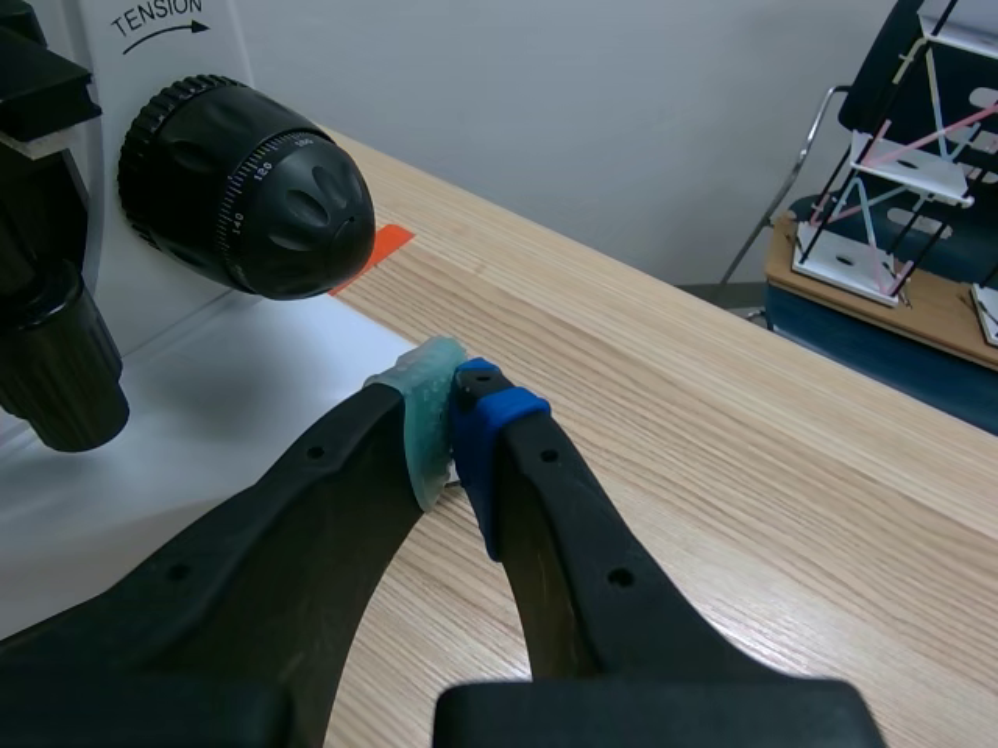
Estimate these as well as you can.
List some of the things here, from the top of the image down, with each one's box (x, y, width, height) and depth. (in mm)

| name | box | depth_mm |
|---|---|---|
| dark blue chair | [717, 0, 281, 435] | 846 |
| brown wooden board | [766, 215, 232, 156] | 906 |
| orange tape | [327, 224, 88, 72] | 383 |

